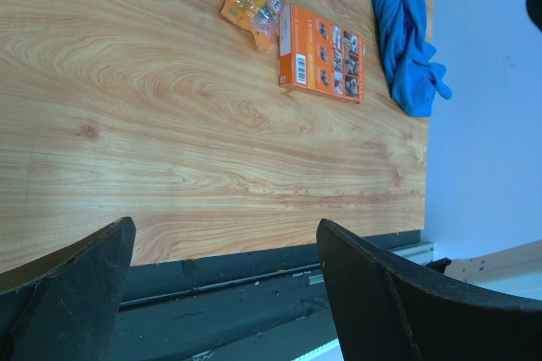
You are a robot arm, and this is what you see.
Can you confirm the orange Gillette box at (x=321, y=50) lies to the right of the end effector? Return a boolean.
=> True
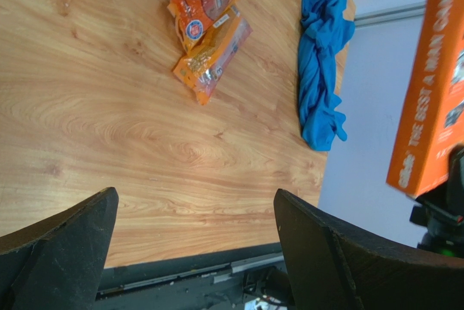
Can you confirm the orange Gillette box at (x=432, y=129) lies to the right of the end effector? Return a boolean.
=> True
